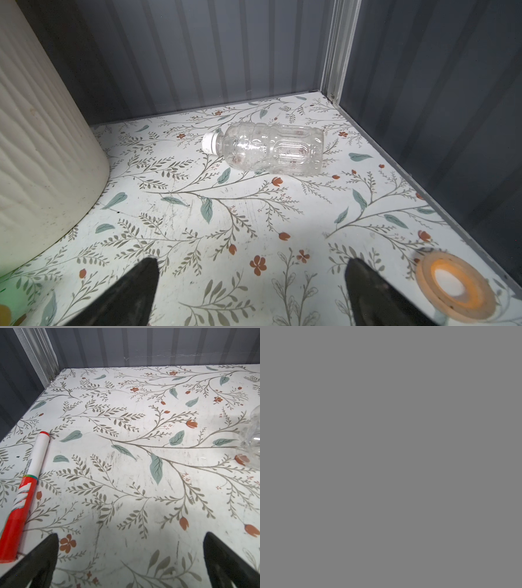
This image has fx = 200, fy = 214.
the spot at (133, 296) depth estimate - 7.0 cm
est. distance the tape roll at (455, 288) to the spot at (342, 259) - 9.0 cm
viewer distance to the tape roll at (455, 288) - 17.9 cm
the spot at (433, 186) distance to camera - 29.5 cm
